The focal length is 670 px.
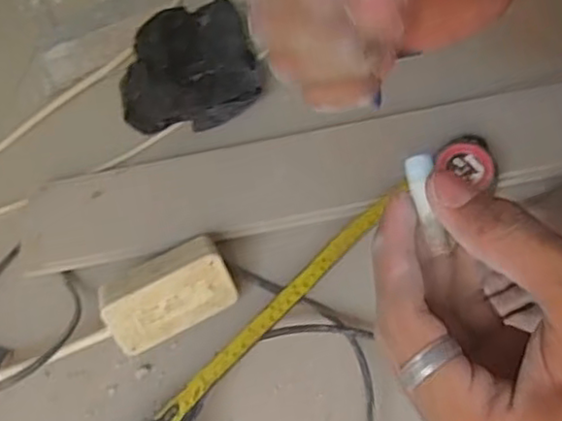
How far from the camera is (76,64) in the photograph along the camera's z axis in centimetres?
79.0

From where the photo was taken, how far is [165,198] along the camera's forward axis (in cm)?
65.1

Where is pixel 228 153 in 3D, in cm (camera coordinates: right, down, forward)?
(-5.3, -5.8, 67.9)

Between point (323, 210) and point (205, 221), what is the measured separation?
4.36 inches

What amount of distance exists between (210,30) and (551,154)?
40.1cm

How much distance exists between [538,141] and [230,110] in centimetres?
31.4

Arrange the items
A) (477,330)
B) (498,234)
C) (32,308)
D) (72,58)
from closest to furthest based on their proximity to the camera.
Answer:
(498,234) → (477,330) → (32,308) → (72,58)

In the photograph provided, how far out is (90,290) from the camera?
0.64 metres

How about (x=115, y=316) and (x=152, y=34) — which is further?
(x=152, y=34)

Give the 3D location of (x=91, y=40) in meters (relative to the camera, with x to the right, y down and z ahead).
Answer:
(-0.229, -0.207, 0.810)

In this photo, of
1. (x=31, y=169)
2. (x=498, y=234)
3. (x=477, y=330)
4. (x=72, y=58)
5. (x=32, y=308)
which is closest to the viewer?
(x=498, y=234)

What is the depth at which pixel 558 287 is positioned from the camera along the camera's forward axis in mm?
206

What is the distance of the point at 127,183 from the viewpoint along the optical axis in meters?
0.67

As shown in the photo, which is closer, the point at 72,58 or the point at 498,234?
the point at 498,234

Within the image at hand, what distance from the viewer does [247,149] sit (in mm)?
676

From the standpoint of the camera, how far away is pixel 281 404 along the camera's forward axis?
549 mm

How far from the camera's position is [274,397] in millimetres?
552

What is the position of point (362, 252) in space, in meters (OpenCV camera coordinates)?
(0.077, 0.039, 0.626)

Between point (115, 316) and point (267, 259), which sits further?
point (267, 259)

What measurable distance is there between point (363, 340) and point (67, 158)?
15.02 inches

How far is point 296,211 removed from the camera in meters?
0.62

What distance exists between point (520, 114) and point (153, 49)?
404mm

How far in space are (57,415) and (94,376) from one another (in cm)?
4.0
